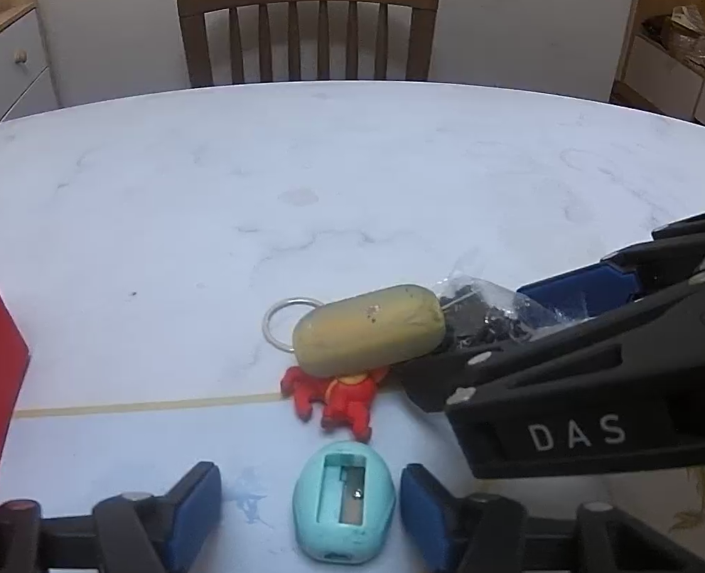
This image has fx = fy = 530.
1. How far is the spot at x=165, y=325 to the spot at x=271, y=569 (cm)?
11.0 centimeters.
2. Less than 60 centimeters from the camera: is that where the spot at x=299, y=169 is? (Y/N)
Y.
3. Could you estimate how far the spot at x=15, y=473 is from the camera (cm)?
15.1 centimeters.
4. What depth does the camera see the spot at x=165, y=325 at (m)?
0.207 meters.
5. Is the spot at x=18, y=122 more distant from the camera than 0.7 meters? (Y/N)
N.
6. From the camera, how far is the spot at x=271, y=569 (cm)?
13.8 centimeters.
